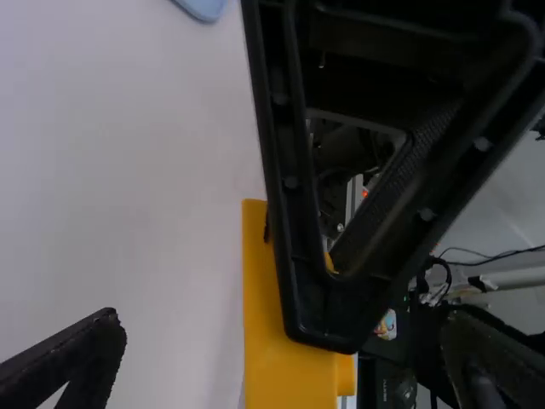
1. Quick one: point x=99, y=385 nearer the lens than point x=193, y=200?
Yes.
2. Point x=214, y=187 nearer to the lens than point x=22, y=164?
No.
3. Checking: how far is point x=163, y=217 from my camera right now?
The camera is 12 inches from point x=163, y=217.
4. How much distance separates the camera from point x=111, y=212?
Close to 11 inches.
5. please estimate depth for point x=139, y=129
Maybe 12 inches.
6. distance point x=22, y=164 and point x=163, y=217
Approximately 4 inches.
